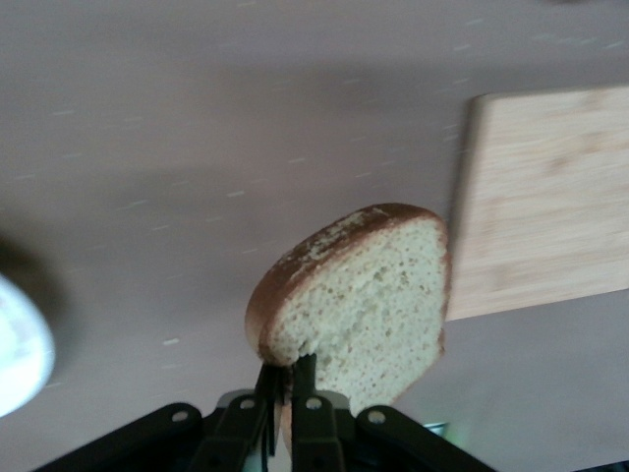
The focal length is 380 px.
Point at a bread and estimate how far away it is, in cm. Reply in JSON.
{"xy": [357, 297], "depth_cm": 16.2}
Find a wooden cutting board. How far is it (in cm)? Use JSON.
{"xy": [541, 225], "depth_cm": 36.7}
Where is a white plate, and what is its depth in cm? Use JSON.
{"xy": [27, 346], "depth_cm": 30.6}
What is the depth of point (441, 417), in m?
0.550
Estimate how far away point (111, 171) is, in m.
0.277
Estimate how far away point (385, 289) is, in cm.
17.0
